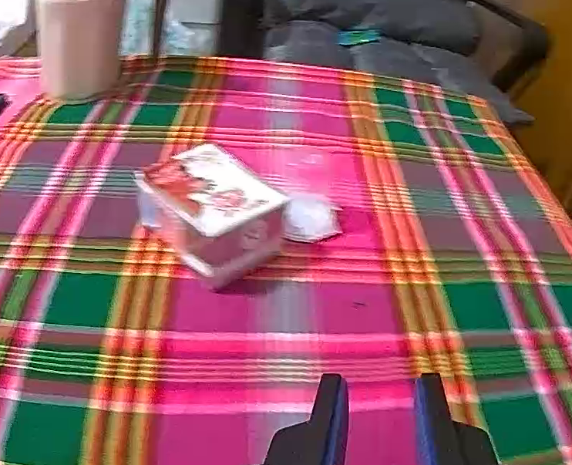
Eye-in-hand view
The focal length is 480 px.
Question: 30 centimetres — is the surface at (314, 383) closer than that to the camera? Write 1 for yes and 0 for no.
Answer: 1

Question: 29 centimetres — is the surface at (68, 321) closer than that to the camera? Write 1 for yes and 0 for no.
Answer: 1

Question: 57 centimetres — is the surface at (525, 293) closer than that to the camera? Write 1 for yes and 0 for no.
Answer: 1

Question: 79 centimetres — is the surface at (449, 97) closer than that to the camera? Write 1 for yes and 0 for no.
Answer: 1

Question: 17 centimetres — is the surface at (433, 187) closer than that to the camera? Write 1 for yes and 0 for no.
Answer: 0

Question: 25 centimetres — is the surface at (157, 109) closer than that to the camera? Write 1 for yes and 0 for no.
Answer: 0

